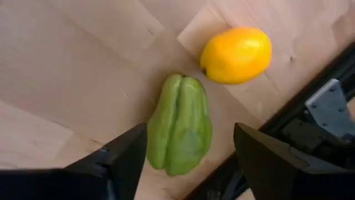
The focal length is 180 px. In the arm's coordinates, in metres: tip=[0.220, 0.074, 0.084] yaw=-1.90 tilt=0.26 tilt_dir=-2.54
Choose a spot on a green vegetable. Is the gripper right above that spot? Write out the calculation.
Green vegetable: pixel (180, 125)
Where the gripper would land: (175, 89)
Error right in the picture ≈ 0.001 m
Error up in the picture ≈ -0.027 m
Picture right, in the arm's axes = (cos(yaw), sin(yaw)) = (cos(-1.90), sin(-1.90)) = (-0.323, -0.946)
Picture up, in the arm's axes = (-sin(yaw), cos(yaw)) = (0.946, -0.323)
Move = error right × picture right + error up × picture up = 0.001 × (-0.323, -0.946) + (-0.027) × (0.946, -0.323) = (-0.026, 0.008) m
Goal = tip + move = (0.220, 0.074) + (-0.026, 0.008) = (0.194, 0.082) m
Distance to move = √((-0.026)² + 0.008²) = 0.027 m
Lined up (within 0.02 m)? 0.027 ≥ 0.02, so no
